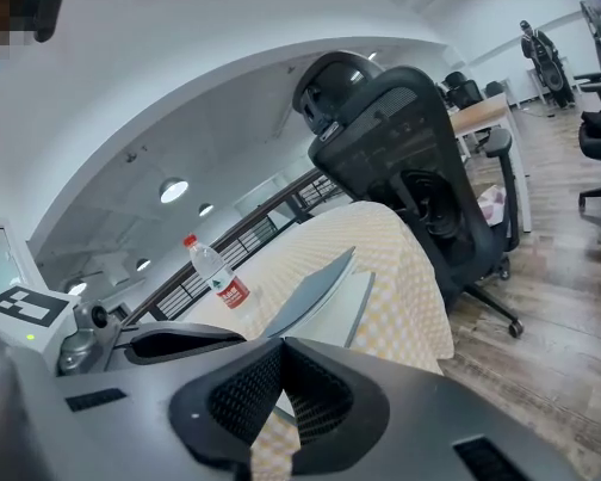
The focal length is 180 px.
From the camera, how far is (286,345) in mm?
94

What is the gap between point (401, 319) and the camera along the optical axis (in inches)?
7.92

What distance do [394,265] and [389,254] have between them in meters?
0.030

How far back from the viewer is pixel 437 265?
517mm

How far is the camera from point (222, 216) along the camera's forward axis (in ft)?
18.690

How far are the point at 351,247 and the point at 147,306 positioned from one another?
1.424 meters

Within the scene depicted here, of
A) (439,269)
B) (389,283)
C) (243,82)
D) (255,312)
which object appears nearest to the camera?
(389,283)

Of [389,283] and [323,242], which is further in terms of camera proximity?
[323,242]

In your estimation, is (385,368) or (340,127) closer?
(385,368)

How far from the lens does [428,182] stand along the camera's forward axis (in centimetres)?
44.6

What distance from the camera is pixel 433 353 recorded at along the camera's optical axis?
22.0 cm

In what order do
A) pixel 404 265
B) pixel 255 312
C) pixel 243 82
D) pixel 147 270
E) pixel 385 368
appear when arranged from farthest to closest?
pixel 147 270 > pixel 243 82 > pixel 255 312 > pixel 404 265 > pixel 385 368

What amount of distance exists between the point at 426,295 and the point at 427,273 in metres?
0.040

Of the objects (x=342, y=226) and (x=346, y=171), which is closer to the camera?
(x=342, y=226)

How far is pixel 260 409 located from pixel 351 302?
165 millimetres

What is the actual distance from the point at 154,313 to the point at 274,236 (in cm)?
108.8

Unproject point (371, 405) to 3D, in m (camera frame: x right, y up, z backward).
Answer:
(0.024, -0.051, -0.043)

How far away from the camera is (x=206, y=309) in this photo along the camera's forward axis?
25.15 inches

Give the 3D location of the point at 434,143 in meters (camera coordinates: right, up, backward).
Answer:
(0.303, 0.217, -0.333)

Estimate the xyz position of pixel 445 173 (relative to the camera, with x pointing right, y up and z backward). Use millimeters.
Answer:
(367, 170, -381)

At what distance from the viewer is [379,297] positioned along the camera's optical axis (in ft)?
0.683

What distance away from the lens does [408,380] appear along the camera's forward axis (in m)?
0.051

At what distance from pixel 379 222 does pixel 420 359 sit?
0.282m
